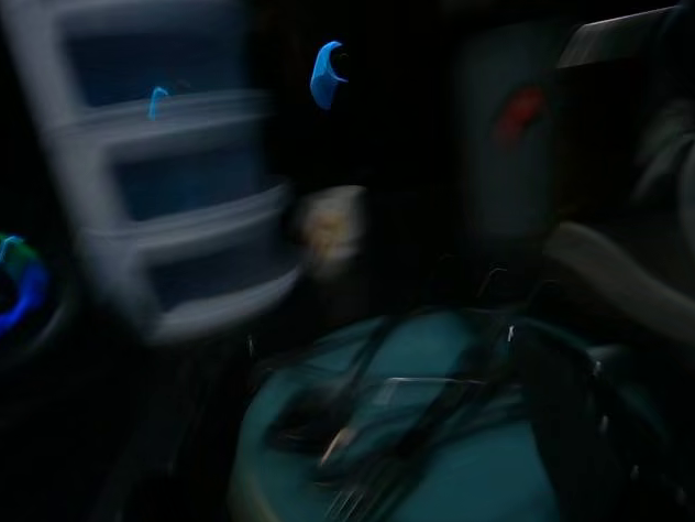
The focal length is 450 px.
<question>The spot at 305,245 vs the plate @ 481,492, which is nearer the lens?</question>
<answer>the plate @ 481,492</answer>
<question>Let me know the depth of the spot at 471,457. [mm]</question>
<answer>roughly 230 millimeters</answer>
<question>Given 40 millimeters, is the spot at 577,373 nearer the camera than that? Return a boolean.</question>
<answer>false</answer>
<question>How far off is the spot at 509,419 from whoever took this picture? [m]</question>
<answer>roughly 0.25 meters</answer>
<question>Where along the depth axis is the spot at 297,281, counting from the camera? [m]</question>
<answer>roughly 0.53 meters</answer>
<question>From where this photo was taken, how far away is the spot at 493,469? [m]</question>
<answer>roughly 0.22 meters</answer>
